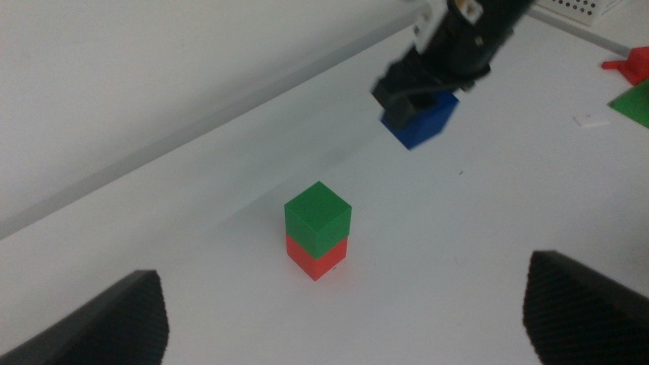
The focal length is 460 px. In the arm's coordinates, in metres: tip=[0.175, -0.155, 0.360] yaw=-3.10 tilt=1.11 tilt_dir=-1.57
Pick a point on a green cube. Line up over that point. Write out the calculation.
Green cube: pixel (319, 214)
Going straight down, the gripper lands: below the image
Error right in the image ≈ 0.004 m
Error up in the image ≈ 0.217 m
Image right, in the arm's axes = (cos(yaw), sin(yaw)) = (cos(-3.10), sin(-3.10)) = (-0.999, -0.042)
Image up, in the arm's axes = (-sin(yaw), cos(yaw)) = (0.042, -0.999)
Move = error right × image right + error up × image up = 0.004 × (-0.999, -0.042) + 0.217 × (0.042, -0.999) = (0.005, -0.217) m
Goal = tip + move = (0.175, -0.155) + (0.005, -0.217) = (0.180, -0.372) m
Distance to move = √(0.005² + (-0.217)²) = 0.217 m
Lined up to begin with (within 0.02 m)? 0.217 ≥ 0.02, so no
